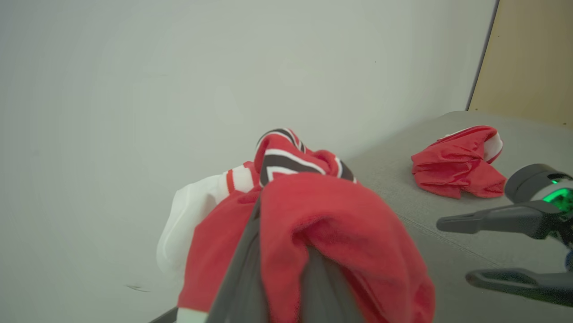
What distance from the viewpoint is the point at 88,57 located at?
303mm

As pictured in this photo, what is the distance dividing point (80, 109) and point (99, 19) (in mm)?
134

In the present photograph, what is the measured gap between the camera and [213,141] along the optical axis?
1.532 ft

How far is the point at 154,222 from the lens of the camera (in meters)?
0.443

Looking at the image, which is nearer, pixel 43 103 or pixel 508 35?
pixel 43 103

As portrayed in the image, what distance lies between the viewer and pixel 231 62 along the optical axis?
17.12 inches

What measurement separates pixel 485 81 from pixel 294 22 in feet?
5.787

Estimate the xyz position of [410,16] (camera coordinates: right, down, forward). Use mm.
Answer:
(440, -490, 765)

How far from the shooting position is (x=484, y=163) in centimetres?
41.1

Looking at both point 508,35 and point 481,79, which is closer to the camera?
point 508,35

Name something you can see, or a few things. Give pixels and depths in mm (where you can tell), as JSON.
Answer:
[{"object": "red garment", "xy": [313, 215]}, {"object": "wall", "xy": [134, 89], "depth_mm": 352}]

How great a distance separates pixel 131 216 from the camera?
1.350ft

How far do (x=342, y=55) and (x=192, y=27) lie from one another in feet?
1.327

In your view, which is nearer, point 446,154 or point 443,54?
point 446,154

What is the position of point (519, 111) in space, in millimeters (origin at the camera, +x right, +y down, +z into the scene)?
(1589, -294, 1429)

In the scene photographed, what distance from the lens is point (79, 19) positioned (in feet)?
0.926

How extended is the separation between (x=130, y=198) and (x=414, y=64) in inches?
41.60

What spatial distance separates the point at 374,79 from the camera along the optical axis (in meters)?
0.749
